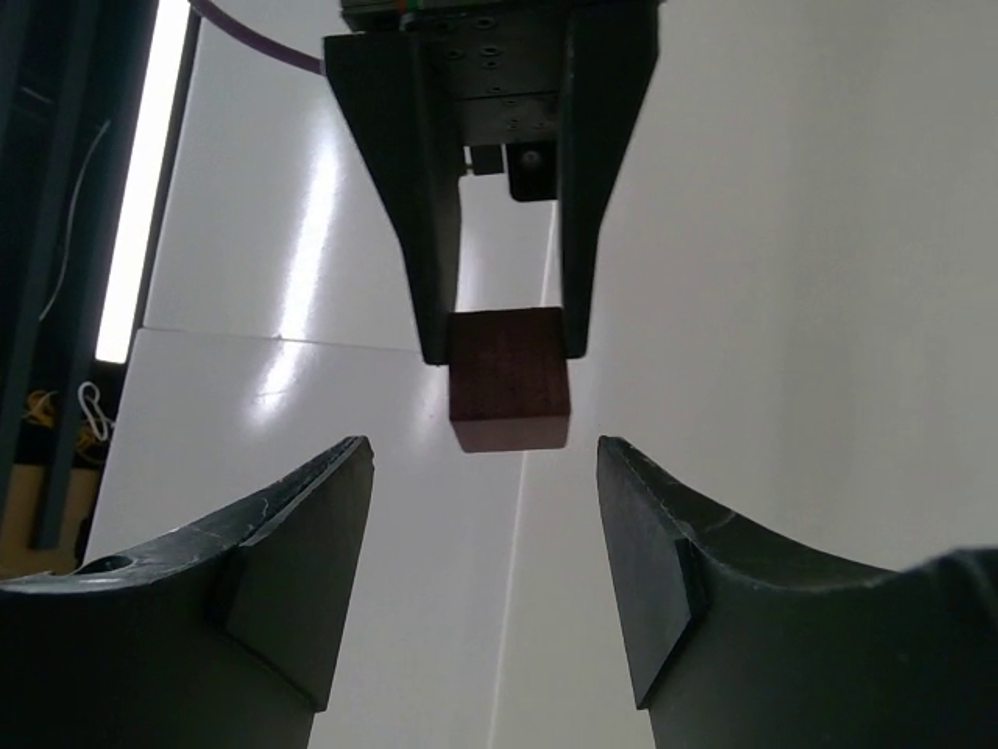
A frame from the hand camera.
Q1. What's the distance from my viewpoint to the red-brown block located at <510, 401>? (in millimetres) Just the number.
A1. 149

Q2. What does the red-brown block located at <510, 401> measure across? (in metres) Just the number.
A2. 0.029

